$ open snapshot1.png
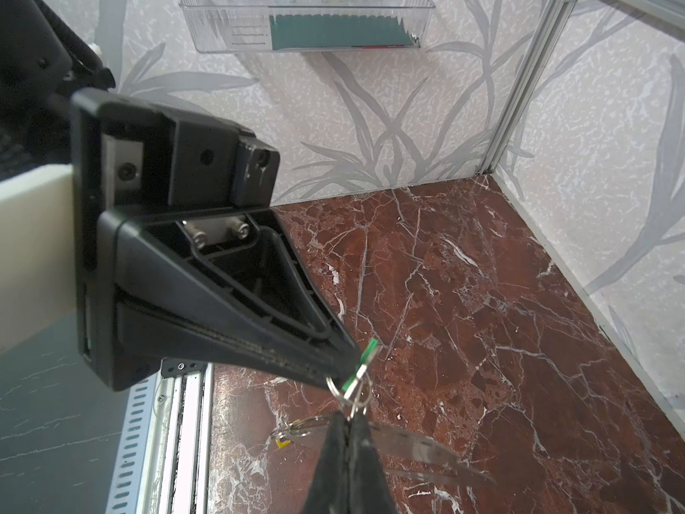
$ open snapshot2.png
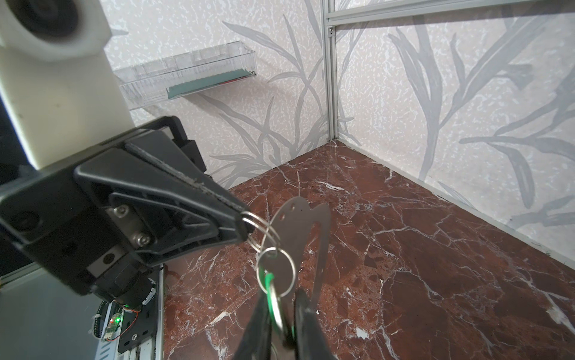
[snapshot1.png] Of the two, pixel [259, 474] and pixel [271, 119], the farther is pixel [271, 119].
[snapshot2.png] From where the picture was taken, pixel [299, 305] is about 7.9 cm away.
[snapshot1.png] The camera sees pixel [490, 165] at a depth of 81.0 cm.
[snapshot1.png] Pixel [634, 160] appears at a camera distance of 48.4 cm.
